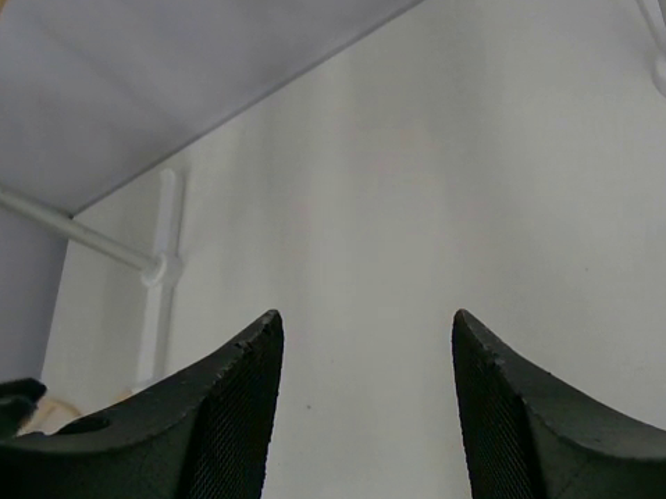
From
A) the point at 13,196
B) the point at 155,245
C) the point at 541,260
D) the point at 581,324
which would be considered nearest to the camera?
the point at 581,324

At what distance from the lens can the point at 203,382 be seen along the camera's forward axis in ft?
0.312

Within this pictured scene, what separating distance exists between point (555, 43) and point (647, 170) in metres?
0.196

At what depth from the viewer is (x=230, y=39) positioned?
0.811m

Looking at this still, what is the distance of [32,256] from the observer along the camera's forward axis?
1.068 m

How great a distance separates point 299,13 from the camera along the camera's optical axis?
0.777 meters

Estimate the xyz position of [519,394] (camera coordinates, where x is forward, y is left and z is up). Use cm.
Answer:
(8.7, -3.1, -2.4)

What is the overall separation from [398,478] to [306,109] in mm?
523

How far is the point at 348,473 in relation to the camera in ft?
1.721

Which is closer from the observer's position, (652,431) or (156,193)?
(652,431)

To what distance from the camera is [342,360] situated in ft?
1.905

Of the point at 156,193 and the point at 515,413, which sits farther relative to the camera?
the point at 156,193

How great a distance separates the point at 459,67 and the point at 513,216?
0.227m

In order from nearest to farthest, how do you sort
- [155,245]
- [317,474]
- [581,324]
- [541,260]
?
[581,324]
[541,260]
[317,474]
[155,245]

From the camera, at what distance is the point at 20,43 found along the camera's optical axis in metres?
0.807

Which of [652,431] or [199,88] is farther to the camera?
[199,88]

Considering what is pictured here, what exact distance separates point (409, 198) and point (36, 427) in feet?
2.285

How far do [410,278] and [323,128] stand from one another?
11.38 inches

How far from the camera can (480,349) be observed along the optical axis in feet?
0.361

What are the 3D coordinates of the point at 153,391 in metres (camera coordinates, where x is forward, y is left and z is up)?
(0.093, 0.030, -0.024)

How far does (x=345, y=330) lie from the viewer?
1.953ft

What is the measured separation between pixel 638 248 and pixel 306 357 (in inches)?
14.04

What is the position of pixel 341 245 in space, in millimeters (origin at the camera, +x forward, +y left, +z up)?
(648, -11, 5)
